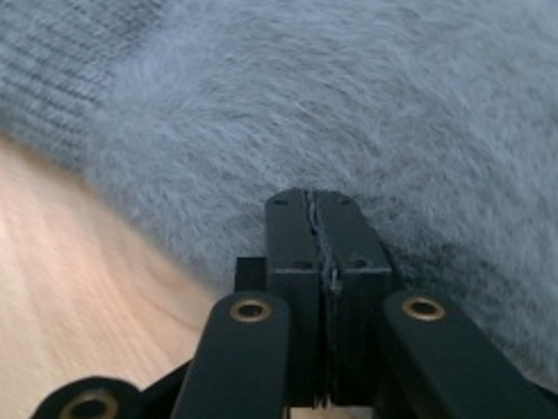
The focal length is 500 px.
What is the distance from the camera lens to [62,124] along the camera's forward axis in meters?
0.121

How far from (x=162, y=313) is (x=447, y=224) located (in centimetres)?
6.9

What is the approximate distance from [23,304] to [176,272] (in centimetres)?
4.2

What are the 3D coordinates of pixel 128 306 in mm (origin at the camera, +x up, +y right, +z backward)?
(-24, -37, -121)

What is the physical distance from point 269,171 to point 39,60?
0.065 metres

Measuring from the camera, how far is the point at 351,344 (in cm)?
7.6

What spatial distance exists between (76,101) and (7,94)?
0.056 ft

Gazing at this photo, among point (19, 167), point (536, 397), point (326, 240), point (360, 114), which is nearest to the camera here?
point (536, 397)

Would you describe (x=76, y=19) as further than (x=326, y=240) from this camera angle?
Yes

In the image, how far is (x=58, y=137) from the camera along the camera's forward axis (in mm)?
121

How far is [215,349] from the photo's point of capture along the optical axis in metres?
0.061

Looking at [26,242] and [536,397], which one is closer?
[536,397]

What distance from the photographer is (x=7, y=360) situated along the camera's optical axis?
0.115 metres

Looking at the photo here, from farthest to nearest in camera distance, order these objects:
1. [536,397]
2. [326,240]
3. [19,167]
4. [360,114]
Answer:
[19,167] > [360,114] > [326,240] > [536,397]

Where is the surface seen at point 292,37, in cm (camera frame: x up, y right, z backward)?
(4.1, 0.3, -11.5)

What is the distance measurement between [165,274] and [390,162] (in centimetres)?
5.6

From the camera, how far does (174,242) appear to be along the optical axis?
0.353 ft

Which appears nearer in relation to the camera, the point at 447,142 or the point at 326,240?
the point at 326,240

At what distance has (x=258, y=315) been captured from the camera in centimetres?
7.0

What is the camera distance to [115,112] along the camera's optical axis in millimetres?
120

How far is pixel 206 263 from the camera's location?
0.345ft

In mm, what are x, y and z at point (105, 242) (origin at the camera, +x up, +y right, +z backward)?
(-8, -44, -126)
